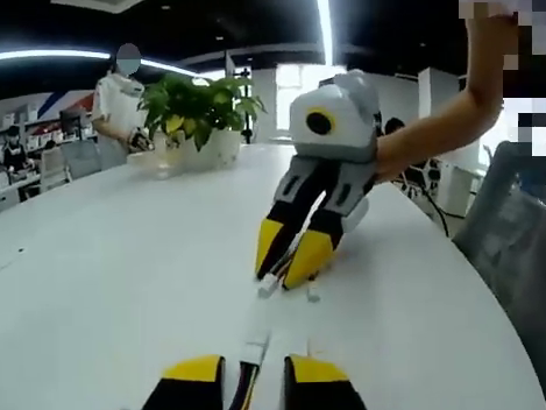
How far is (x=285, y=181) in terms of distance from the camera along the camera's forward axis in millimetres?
236

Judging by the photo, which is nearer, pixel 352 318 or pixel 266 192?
pixel 352 318

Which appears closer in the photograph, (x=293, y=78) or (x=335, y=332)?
(x=335, y=332)

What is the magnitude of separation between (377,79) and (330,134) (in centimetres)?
562.9

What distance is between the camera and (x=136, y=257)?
0.224 m

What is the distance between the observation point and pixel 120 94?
111.9 cm

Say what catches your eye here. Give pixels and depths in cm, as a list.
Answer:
- potted plant (200, 117): 62.2 cm
- white table (63, 303): 14.1 cm

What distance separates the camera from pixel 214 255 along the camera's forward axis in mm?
232

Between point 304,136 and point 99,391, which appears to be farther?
point 304,136

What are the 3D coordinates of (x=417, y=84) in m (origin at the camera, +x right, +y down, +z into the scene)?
(3.218, -2.831, 4.352)

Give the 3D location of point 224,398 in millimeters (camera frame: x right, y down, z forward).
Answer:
(-23, 93, 90)

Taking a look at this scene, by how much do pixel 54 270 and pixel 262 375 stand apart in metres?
0.253

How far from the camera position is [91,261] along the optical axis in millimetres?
211

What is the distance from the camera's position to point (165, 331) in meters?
0.133

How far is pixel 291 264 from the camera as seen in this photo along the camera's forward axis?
182 mm

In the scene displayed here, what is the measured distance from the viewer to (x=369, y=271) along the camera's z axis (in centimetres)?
20.8

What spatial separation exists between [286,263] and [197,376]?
13.6cm

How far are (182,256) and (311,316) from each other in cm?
14.2
